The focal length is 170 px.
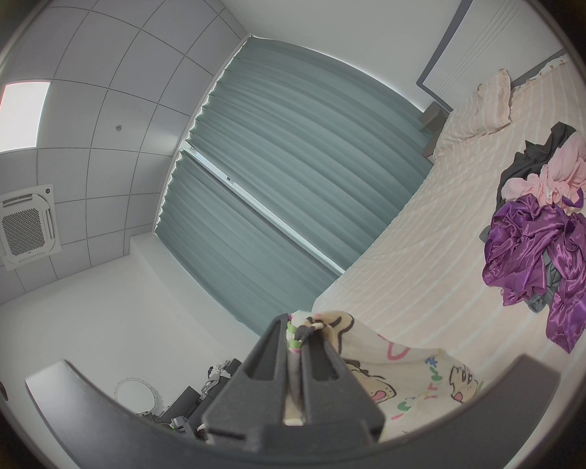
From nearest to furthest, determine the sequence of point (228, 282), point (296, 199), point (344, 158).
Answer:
point (344, 158)
point (296, 199)
point (228, 282)

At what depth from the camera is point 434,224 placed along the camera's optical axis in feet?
1.96

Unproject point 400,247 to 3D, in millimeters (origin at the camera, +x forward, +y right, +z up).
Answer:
(765, 554, -70)

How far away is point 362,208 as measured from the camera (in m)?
1.47

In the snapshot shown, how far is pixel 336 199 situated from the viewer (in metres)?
1.52

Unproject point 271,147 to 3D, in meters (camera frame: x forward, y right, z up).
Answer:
(1.555, -0.212, 0.876)

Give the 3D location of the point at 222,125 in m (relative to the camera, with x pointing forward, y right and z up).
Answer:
(1.626, -0.825, 1.280)

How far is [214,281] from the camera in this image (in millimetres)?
2154

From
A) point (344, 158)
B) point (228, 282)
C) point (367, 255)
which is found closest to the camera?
point (367, 255)

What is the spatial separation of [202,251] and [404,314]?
2300mm

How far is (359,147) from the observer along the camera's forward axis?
4.450ft

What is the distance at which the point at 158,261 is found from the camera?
81.02 inches

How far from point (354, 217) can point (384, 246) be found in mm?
604

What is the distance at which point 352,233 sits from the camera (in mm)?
1547

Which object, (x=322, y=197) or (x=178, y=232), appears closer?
(x=322, y=197)

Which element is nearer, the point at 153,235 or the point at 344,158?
the point at 344,158

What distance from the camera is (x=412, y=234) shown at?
73.5cm

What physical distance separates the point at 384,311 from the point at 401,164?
135.0 centimetres

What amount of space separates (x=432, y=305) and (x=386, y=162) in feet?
4.46

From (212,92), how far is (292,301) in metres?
2.82

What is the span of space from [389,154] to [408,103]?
58.0 cm

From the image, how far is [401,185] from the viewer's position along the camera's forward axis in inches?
52.40

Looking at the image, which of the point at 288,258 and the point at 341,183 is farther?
the point at 288,258
